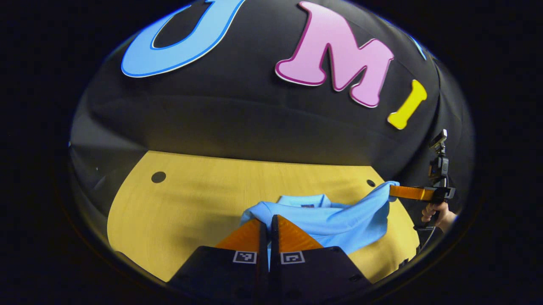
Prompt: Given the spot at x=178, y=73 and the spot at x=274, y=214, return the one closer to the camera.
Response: The spot at x=274, y=214

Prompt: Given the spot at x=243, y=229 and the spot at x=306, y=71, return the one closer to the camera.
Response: The spot at x=243, y=229

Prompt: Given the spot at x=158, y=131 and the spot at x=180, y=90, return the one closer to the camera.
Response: The spot at x=180, y=90

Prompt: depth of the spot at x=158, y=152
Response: 40.1cm

